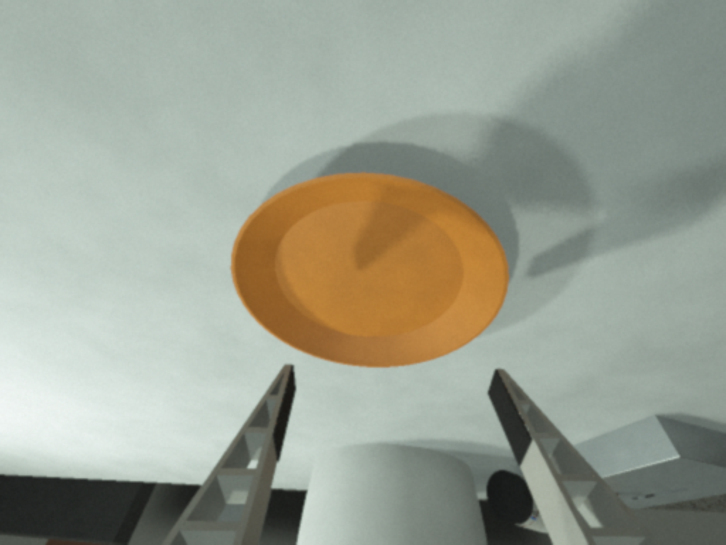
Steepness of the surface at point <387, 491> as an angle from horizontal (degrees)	87°
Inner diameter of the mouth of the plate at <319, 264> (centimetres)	13.4 cm
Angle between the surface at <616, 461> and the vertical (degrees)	0°
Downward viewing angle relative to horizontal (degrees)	46°
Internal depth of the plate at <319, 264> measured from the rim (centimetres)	1.2 cm
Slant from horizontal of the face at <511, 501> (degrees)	90°
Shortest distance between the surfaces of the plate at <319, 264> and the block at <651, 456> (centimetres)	20.9 cm
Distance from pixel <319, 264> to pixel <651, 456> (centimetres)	31.0 cm
